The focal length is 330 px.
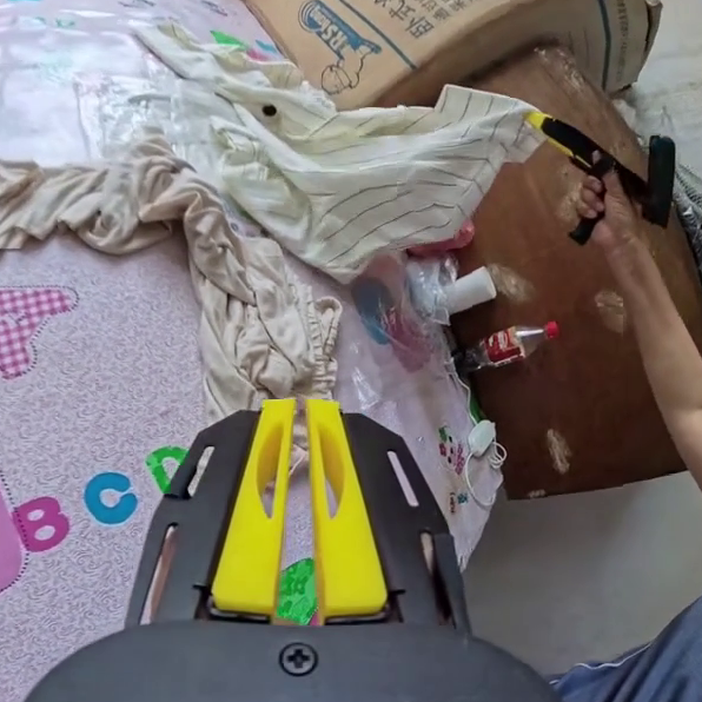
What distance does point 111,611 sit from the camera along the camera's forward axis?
0.151 m

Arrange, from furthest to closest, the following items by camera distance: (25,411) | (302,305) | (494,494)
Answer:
1. (494,494)
2. (302,305)
3. (25,411)

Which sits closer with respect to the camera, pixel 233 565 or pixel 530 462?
pixel 233 565

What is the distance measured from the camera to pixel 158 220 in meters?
0.303

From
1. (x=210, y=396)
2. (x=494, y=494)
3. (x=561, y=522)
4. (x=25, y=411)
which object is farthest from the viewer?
(x=561, y=522)

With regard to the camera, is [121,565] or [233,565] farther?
[121,565]

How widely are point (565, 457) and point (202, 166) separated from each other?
3.207 feet

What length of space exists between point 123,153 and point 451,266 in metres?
0.697

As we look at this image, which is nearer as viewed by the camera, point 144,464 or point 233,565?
point 233,565

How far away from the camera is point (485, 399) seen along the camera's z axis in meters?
0.843

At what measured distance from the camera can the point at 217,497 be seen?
7.2 cm

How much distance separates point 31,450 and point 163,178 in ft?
0.930

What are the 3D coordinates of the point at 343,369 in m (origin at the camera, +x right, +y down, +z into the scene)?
(-0.011, 0.025, 0.467)

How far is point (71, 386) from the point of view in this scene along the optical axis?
198 mm

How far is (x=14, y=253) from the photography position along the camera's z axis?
18.4cm

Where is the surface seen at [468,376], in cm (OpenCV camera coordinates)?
(30.3, 5.7, 83.5)

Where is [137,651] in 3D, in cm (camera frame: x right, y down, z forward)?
(-3.4, 4.9, 3.1)

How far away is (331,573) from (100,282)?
1.012 ft

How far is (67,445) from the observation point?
0.593 feet

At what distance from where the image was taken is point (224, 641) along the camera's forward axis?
0.125 feet

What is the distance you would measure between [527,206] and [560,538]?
167.6 cm

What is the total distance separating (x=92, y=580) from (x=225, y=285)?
297mm

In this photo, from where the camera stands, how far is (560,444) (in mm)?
748
